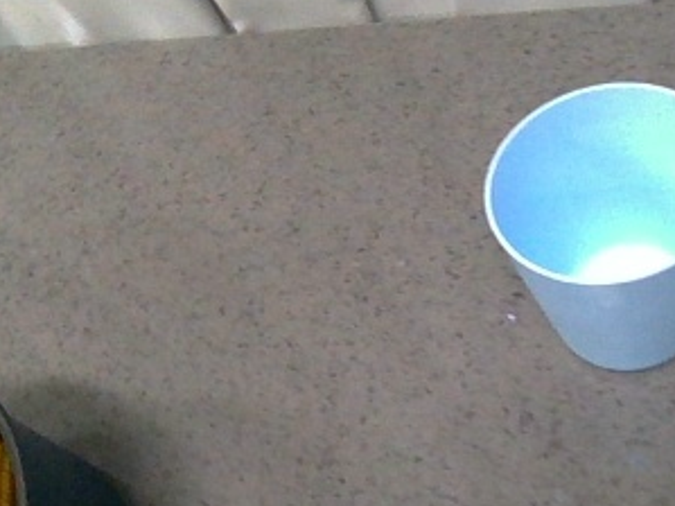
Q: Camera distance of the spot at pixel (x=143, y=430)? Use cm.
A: 39.7 centimeters
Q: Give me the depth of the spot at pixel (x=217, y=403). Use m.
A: 0.390 meters
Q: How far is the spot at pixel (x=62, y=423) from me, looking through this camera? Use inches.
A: 16.4 inches
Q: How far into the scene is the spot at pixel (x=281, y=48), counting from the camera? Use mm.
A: 503 millimeters
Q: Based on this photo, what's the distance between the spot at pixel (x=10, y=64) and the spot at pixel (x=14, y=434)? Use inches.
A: 13.9 inches
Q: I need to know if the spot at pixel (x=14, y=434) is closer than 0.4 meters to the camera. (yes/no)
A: yes
